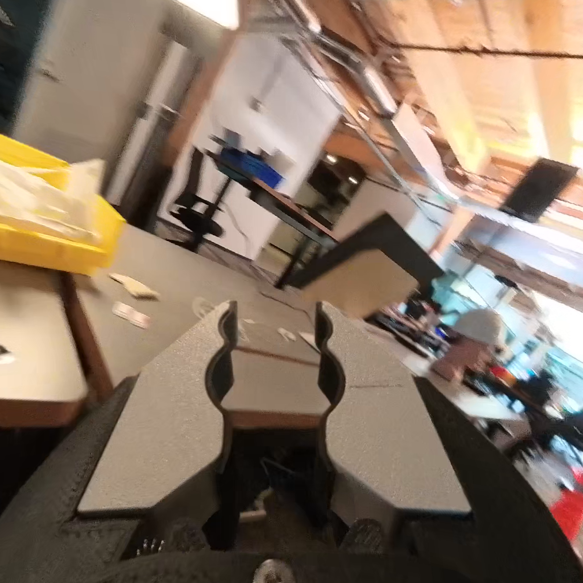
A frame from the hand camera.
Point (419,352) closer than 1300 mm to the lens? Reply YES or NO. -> NO
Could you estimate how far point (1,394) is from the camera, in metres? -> About 0.275 m from the camera.
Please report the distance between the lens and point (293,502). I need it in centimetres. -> Somewhere near 129.5 cm.
